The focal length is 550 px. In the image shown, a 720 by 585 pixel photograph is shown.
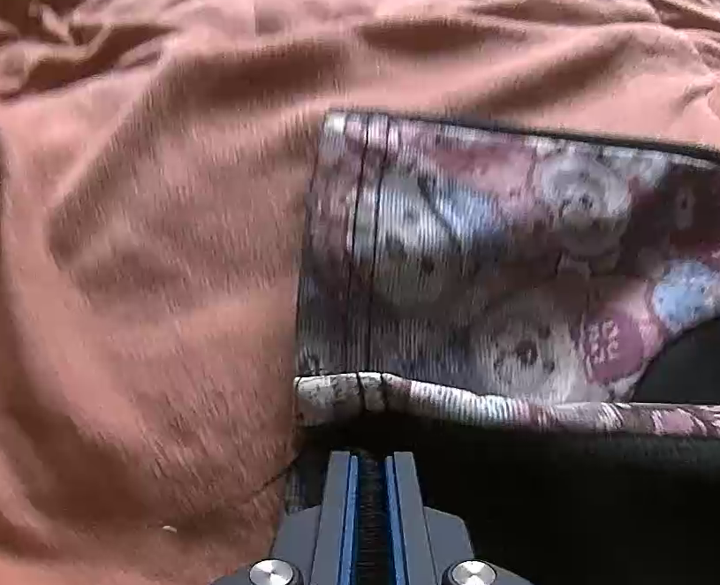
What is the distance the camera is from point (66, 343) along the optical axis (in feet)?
0.454

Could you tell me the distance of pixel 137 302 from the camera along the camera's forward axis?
14.8 cm

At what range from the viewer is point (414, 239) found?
0.479 feet

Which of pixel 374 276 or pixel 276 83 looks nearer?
pixel 374 276

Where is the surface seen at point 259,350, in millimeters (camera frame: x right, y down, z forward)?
(-27, 15, 143)

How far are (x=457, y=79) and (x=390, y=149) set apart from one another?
0.064 m

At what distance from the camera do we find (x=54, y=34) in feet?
0.826

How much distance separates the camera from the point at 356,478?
10.7 cm

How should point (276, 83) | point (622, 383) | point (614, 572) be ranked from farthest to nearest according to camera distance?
point (276, 83) → point (622, 383) → point (614, 572)

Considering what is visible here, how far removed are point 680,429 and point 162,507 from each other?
13.2cm

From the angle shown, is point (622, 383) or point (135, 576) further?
point (622, 383)

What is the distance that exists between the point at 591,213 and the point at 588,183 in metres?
0.011

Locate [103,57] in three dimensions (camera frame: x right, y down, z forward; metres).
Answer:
(-0.121, -0.113, 0.220)

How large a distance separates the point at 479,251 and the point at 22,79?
0.771ft

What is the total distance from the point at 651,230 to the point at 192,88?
0.547ft

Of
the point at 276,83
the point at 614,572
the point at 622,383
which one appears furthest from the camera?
the point at 276,83

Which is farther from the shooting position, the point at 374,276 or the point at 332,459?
the point at 374,276

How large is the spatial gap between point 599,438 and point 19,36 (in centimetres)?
35.1

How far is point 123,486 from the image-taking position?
12.4cm

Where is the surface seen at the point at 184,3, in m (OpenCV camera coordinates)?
(-0.097, -0.161, 0.260)

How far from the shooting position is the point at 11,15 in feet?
0.834

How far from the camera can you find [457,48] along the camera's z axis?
0.689 feet

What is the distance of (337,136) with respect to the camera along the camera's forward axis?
0.159m
